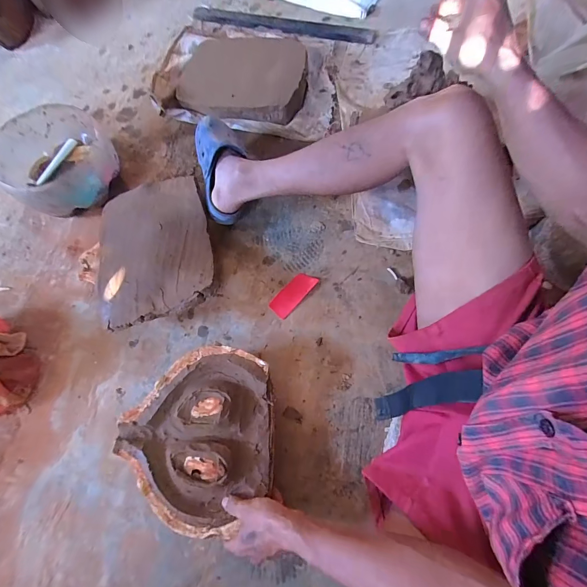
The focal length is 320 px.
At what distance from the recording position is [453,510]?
0.365m

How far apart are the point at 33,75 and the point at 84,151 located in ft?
1.280

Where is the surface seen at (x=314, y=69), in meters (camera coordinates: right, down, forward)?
(0.056, -0.600, 0.850)

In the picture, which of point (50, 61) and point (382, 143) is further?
point (50, 61)

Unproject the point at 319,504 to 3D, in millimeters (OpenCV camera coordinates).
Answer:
(41, 341, 513)

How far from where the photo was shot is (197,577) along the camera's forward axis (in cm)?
49.1

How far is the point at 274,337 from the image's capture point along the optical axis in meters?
0.622

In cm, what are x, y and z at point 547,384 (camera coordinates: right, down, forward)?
(18.3, 6.5, 22.8)

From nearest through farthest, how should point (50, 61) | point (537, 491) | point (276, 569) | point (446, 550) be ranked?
point (537, 491), point (446, 550), point (276, 569), point (50, 61)

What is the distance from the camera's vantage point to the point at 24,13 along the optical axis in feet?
3.240

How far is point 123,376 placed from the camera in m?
0.617

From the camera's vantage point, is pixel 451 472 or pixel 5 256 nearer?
pixel 451 472

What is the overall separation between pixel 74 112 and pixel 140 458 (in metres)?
0.772

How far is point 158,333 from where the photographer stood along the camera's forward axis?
636 mm

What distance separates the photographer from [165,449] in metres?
0.526

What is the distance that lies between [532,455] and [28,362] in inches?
30.65

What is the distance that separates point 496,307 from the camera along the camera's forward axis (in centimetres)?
42.5

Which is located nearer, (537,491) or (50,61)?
(537,491)

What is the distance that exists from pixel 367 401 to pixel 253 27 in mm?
1087

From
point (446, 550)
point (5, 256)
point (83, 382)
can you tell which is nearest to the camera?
point (446, 550)

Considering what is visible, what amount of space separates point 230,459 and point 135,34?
121.1 cm

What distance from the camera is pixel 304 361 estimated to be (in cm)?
60.5

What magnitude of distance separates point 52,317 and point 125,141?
19.15 inches
